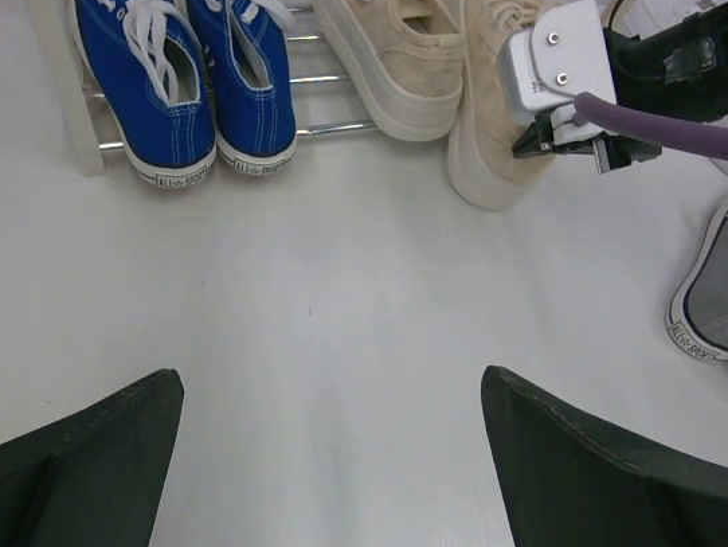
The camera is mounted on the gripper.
**Question:** Would cropping away the left half of the photo leave the grey shoe at (x=709, y=312) in it?
**Answer:** yes

**Question:** Tapping the grey shoe at (x=709, y=312) on its right edge sends it which way, toward the centre or away from the centre of the image?
**Answer:** toward the centre

**Question:** Sliding a ruler held flat across the picture from its bottom edge upward, which of the beige sneaker at (x=398, y=40) or the grey shoe at (x=709, y=312) does the ruler reach first?
**Answer:** the grey shoe

